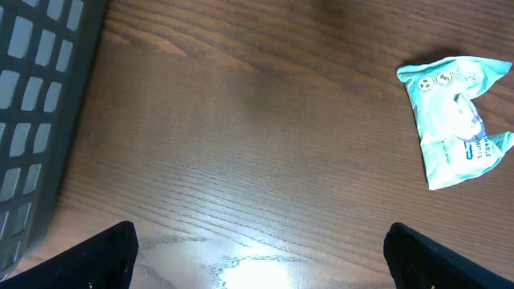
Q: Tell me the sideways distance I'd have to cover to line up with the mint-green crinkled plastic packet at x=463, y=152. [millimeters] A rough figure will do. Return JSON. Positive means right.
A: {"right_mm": 208}
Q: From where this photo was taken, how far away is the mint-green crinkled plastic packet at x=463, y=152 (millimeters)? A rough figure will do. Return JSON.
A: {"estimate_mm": 262}
